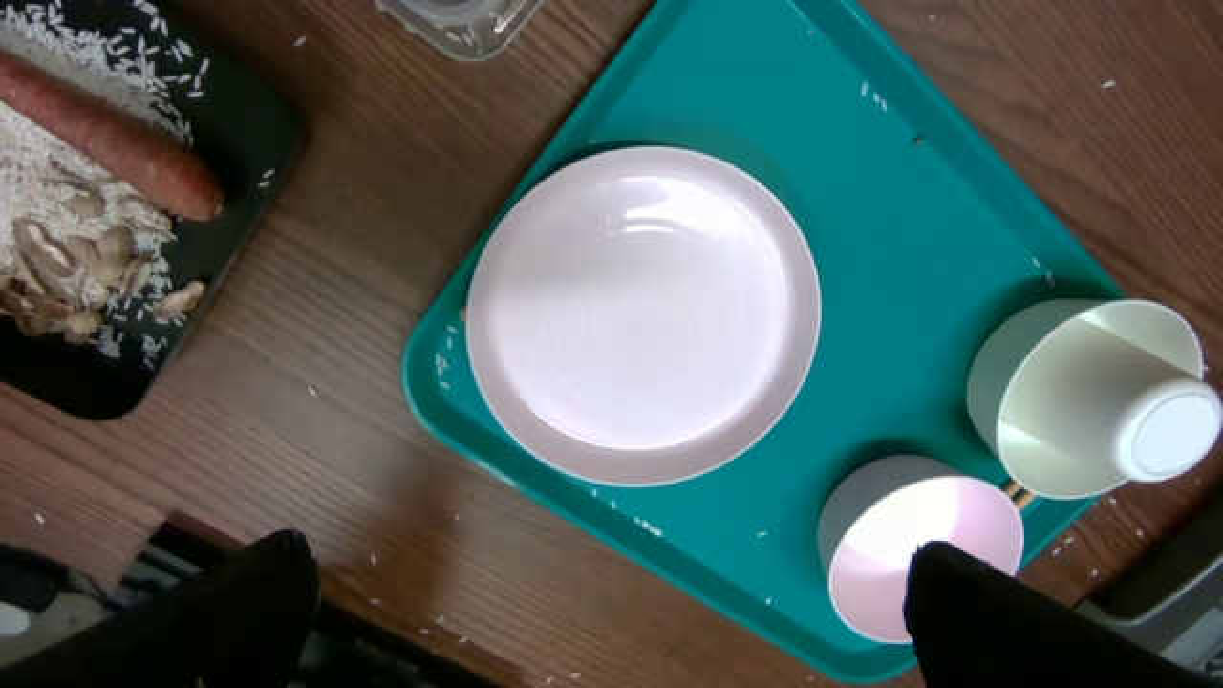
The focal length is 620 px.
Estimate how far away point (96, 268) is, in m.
0.295
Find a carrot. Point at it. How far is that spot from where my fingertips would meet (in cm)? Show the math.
Where the fingertips would meet: pixel (607, 565), depth ≈ 9.5 cm
Carrot: pixel (142, 155), depth ≈ 26.4 cm
Forward = object depth - fingertip depth = 26.4 - 9.5 = 16.9 cm
Right of the fingertips ≈ -20.2 cm
Down from the fingertips ≈ -11.6 cm
Straight-line distance = sqrt(forward^2 + right^2 + down^2) = sqrt(16.9^2 + (-20.2)^2 + (-11.6)^2) = 28.8 cm
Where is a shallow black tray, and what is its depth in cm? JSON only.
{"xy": [249, 127], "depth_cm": 28.9}
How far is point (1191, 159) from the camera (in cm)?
35.3
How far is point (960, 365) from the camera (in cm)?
37.7
